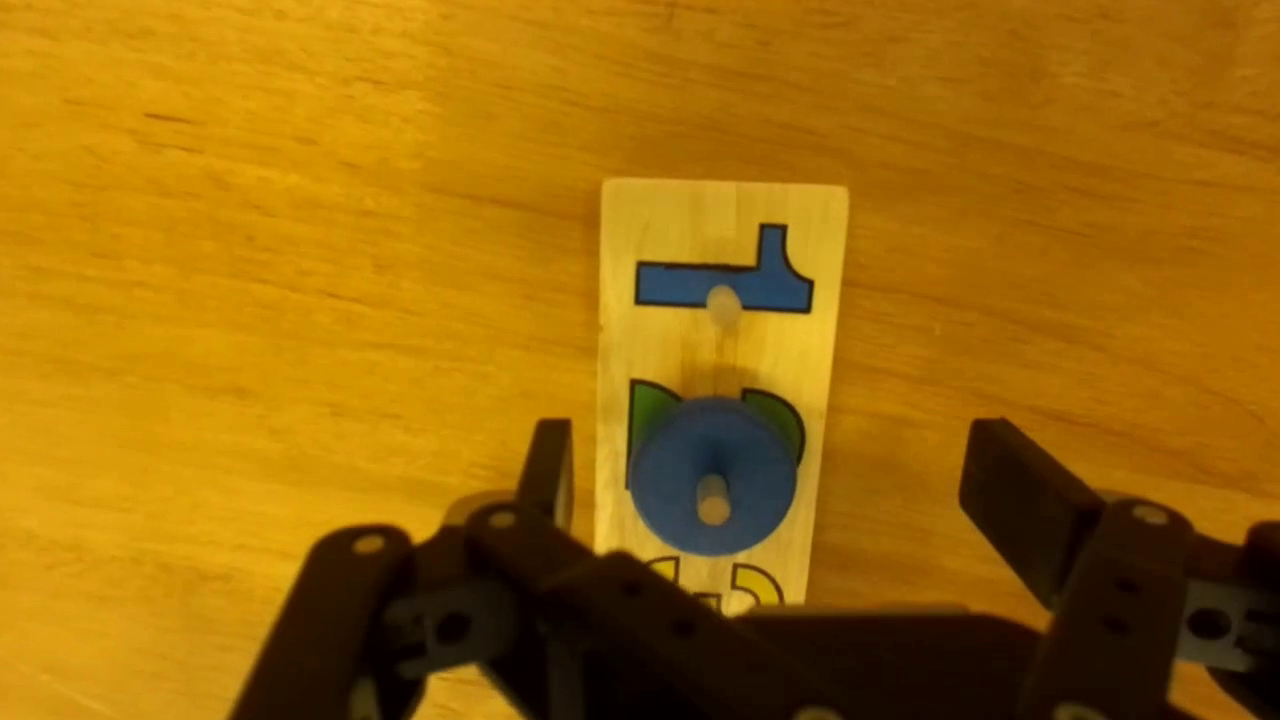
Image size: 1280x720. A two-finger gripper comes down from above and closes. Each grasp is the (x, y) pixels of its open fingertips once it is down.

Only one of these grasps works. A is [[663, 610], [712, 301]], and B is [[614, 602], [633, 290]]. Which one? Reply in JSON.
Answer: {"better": "A", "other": "slips"}

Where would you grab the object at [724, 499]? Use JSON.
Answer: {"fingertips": [[586, 476], [842, 463]]}

